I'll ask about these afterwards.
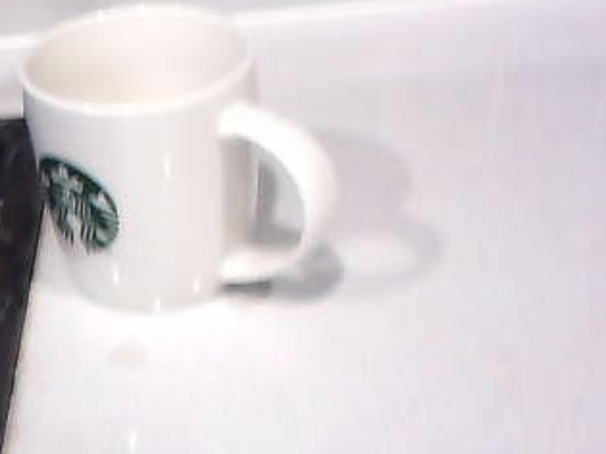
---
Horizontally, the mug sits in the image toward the left.
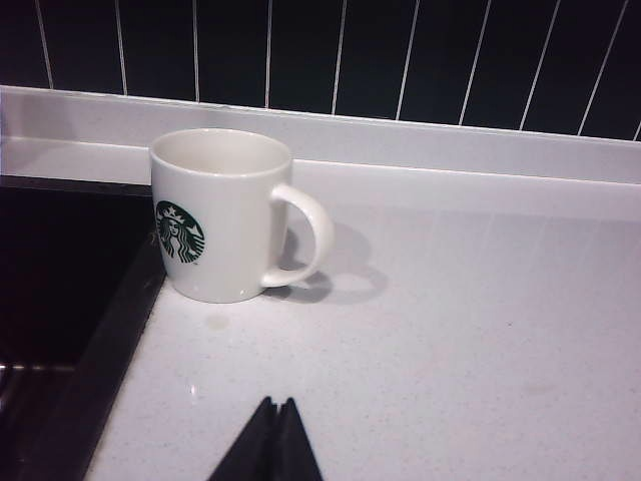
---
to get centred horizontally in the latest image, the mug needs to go right.
